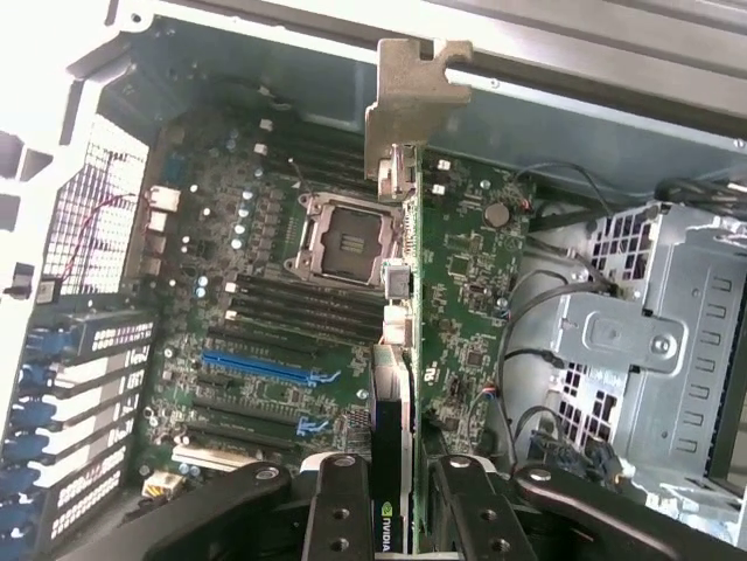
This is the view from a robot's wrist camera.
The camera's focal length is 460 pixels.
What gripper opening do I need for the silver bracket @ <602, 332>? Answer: 48 millimetres
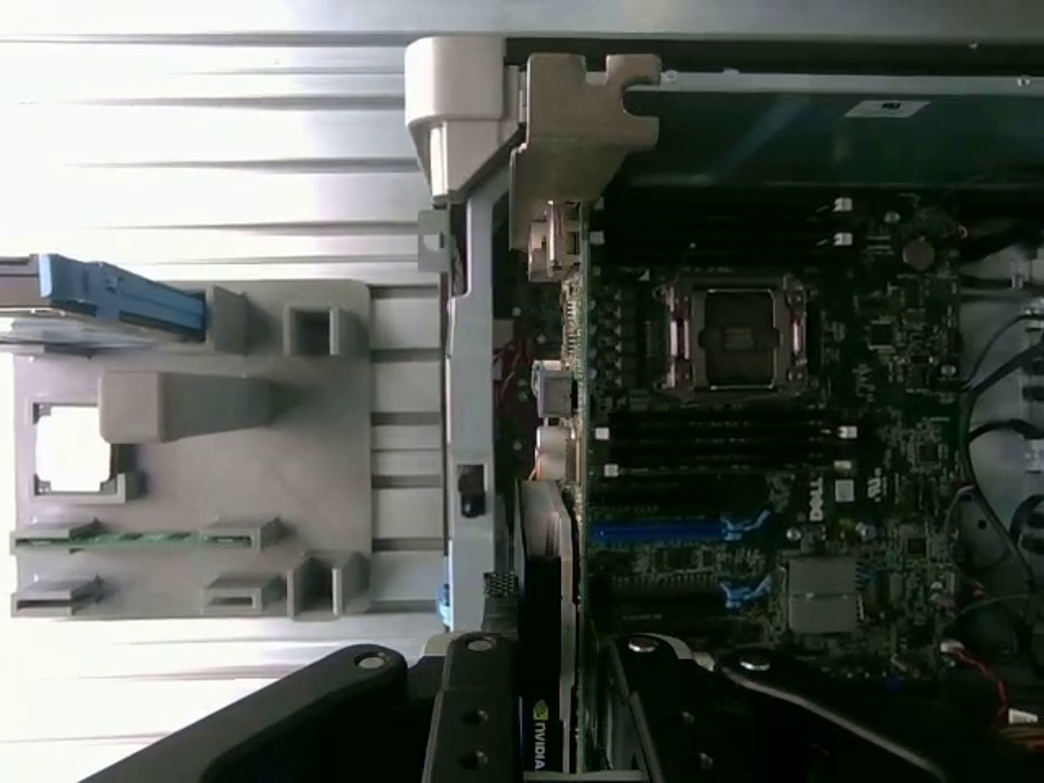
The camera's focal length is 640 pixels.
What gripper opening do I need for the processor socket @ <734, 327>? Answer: 85 millimetres
